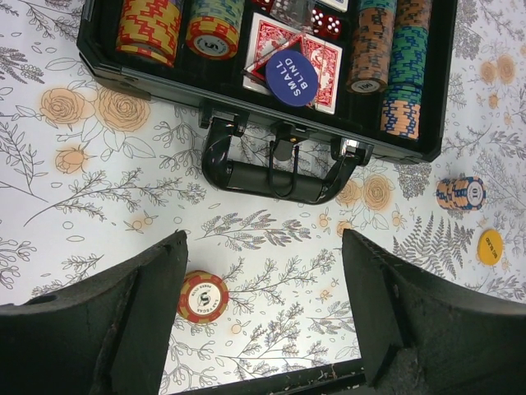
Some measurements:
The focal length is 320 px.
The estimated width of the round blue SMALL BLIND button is 4.7 centimetres.
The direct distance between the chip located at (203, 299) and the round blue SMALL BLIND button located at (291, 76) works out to 19.4 centimetres.
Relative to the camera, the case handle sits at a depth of 26.4 centimetres.
